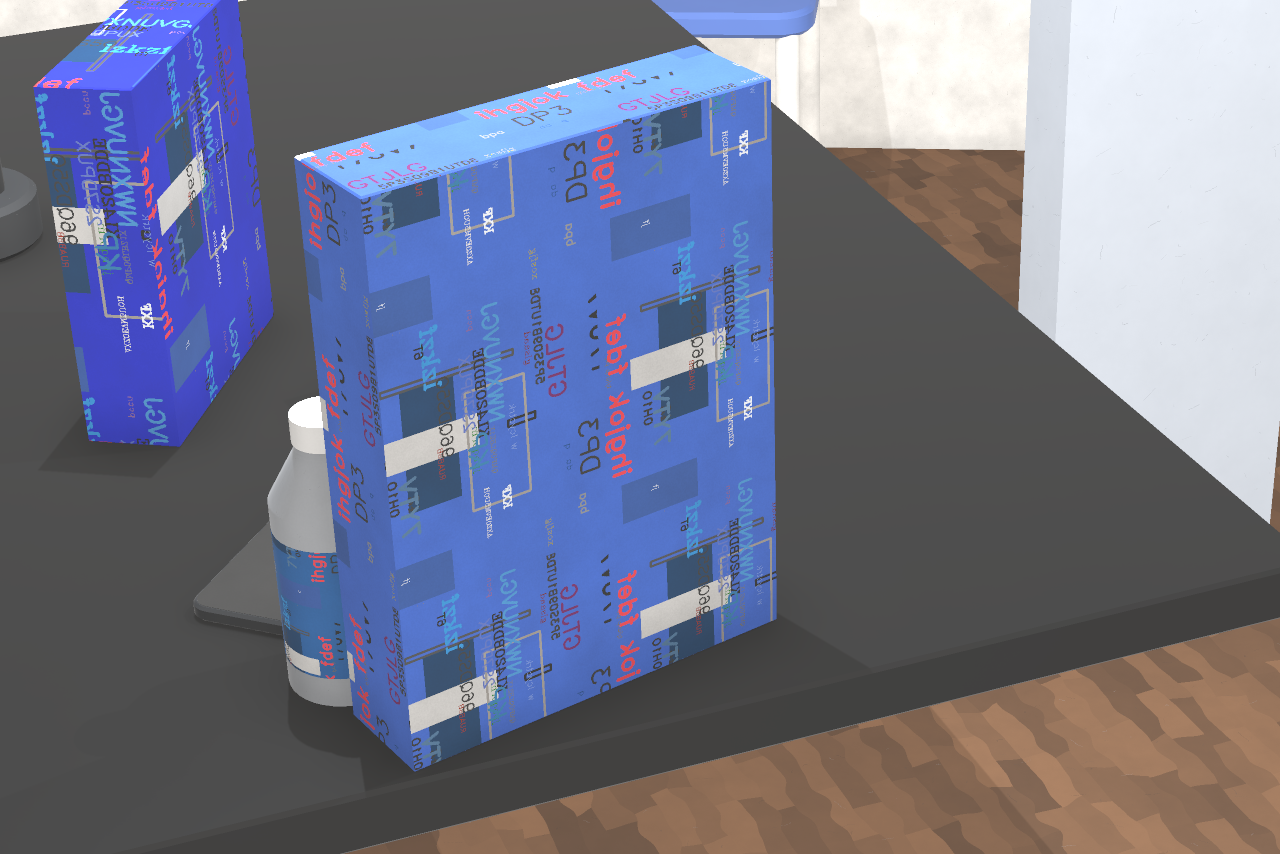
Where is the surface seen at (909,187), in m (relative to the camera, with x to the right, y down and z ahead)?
(0.378, -0.336, 3.578)

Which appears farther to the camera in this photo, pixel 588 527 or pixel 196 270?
pixel 196 270

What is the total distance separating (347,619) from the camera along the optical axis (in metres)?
1.128

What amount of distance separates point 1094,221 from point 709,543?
1322 millimetres

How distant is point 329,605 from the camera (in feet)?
3.734

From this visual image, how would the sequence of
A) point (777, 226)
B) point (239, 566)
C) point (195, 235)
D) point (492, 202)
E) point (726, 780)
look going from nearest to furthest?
point (492, 202) → point (239, 566) → point (195, 235) → point (777, 226) → point (726, 780)

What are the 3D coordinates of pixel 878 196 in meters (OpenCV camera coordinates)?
(0.154, -0.149, 1.651)

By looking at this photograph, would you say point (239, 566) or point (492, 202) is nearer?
point (492, 202)

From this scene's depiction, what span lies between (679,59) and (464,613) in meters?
0.257

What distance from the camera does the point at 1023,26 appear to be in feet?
11.788

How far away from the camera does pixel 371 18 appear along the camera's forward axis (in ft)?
6.521

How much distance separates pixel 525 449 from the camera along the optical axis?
1.084 meters

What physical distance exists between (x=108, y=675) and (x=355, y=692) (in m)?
0.129

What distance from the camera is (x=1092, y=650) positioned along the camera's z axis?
3.997 feet

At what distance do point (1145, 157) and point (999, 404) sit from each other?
1063mm

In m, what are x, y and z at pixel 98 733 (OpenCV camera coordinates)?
(-0.244, 0.138, 1.152)

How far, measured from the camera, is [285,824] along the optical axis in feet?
3.599

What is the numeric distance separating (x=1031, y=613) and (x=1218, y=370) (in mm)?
1392

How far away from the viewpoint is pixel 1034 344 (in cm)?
145.9

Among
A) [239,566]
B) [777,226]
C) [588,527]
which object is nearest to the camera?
[588,527]

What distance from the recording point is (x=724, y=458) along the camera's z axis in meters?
1.154

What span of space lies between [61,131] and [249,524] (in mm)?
223

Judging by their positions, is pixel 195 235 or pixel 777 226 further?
pixel 777 226
